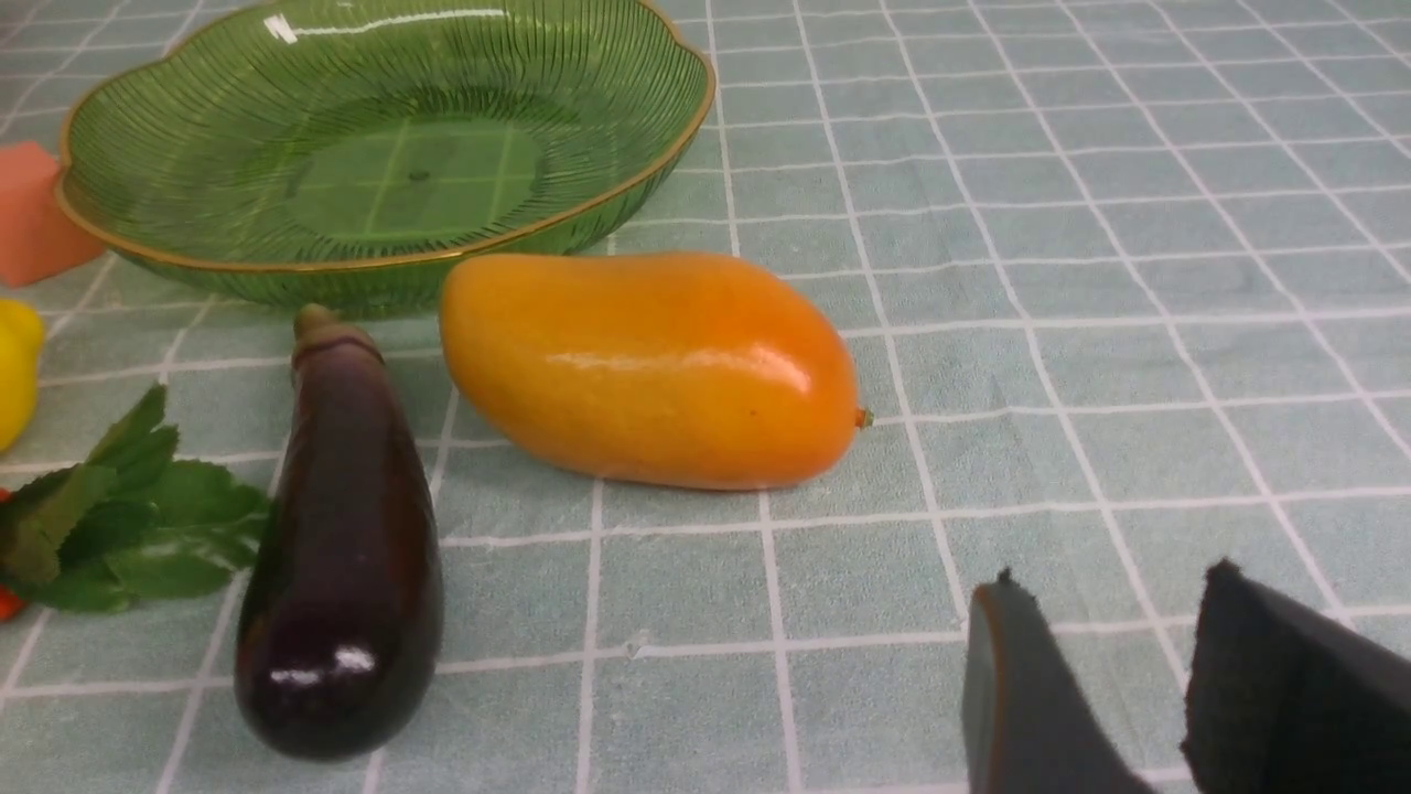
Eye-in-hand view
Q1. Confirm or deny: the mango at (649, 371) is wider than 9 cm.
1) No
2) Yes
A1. 1)

